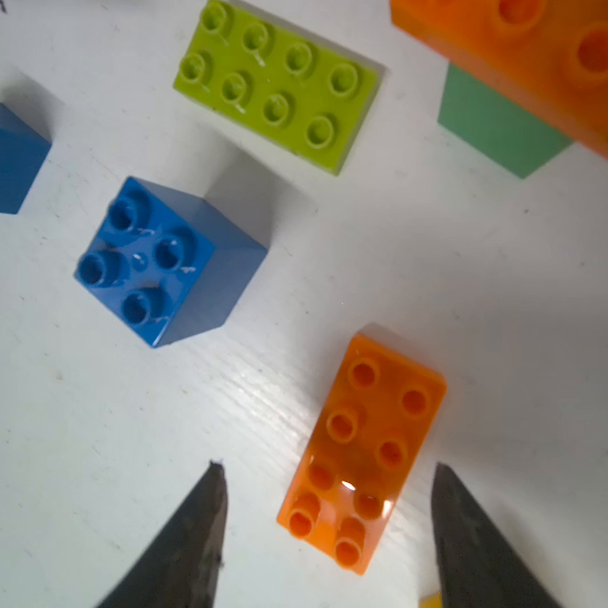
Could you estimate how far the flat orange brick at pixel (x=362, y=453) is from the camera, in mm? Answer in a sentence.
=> From where the picture was taken, the flat orange brick at pixel (x=362, y=453) is about 117 mm away.
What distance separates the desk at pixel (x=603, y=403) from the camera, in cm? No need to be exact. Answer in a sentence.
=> Along the camera's viewing axis, the desk at pixel (x=603, y=403) is 11 cm out.
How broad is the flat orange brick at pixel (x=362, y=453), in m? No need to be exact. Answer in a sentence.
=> The flat orange brick at pixel (x=362, y=453) is approximately 0.03 m in width.
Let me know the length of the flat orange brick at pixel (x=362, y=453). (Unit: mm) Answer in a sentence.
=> The estimated length of the flat orange brick at pixel (x=362, y=453) is 64 mm.
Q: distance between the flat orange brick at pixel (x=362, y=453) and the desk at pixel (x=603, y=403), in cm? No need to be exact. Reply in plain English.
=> Straight-line distance, the flat orange brick at pixel (x=362, y=453) to the desk at pixel (x=603, y=403): 7 cm.
